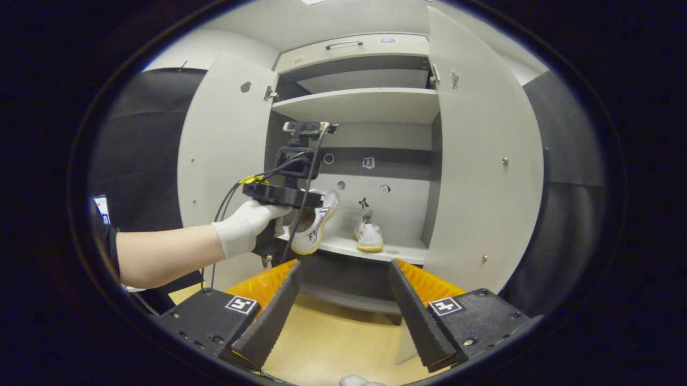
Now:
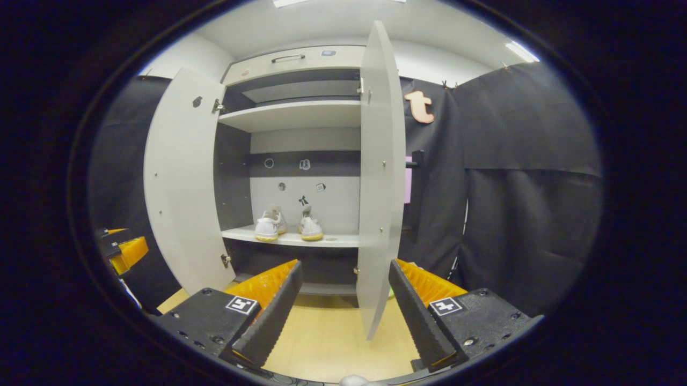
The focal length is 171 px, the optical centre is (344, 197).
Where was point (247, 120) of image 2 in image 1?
[304, 109]
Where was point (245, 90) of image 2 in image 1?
[299, 79]
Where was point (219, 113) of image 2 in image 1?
[272, 101]
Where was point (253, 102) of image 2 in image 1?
[309, 92]
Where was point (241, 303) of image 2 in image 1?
on the gripper
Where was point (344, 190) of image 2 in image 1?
[411, 195]
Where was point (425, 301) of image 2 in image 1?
on the gripper
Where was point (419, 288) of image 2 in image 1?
on the gripper
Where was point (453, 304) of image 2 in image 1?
on the gripper
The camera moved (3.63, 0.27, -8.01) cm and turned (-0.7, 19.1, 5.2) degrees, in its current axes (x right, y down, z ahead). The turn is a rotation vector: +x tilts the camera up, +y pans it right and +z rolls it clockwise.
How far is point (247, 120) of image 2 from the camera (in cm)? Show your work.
Match in image 1: (304, 109)
Lens distortion: too large to triangulate
Estimated depth: about 48.4 cm
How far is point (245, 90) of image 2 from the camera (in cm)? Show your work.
Match in image 1: (299, 79)
Lens distortion: too large to triangulate
Estimated depth: about 47.0 cm
